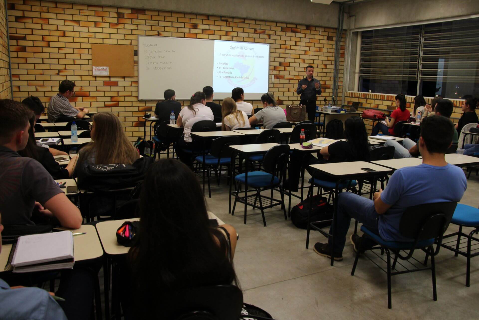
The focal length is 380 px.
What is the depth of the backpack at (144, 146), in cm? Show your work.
Endpoints: (134, 145), (155, 145)
True size ≈ 19.2 cm
Size in pixels = 155 − 134 = 21 px
Distance = focal length × true size ÷ size in pixels = 380 × 19.2 ÷ 21 = 347.4 cm
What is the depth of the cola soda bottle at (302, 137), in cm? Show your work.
Endpoints: (302, 128), (302, 144)
True size ≈ 17.5 cm
Size in pixels = 144 − 128 = 16 px
Distance = focal length × true size ÷ size in pixels = 380 × 17.5 ÷ 16 = 415.6 cm
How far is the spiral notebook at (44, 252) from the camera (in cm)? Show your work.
Endpoints: (9, 256), (74, 250)
True size ≈ 24.1 cm
Size in pixels = √((74 − 9)² + (256 − 250)²) = 65 px
Distance = focal length × true size ÷ size in pixels = 380 × 24.1 ÷ 65 = 140.9 cm
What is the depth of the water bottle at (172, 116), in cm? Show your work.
Endpoints: (172, 110), (172, 124)
True size ≈ 21.7 cm
Size in pixels = 124 − 110 = 14 px
Distance = focal length × true size ÷ size in pixels = 380 × 21.7 ÷ 14 = 589.0 cm
